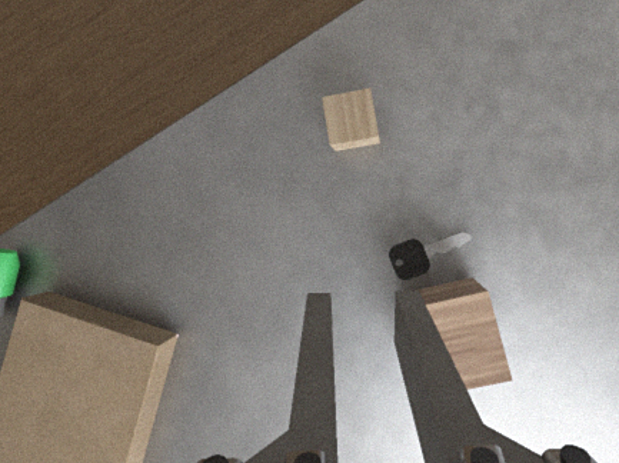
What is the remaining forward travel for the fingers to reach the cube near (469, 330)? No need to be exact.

2 in

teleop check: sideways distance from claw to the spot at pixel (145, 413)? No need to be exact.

4 in to the left

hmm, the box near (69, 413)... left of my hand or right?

left

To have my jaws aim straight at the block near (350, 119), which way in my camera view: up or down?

up

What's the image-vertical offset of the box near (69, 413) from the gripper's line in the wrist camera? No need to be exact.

4 in down

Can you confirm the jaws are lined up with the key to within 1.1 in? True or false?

false

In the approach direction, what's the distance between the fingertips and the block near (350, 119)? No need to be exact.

4 in

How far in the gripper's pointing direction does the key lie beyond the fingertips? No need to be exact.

4 in

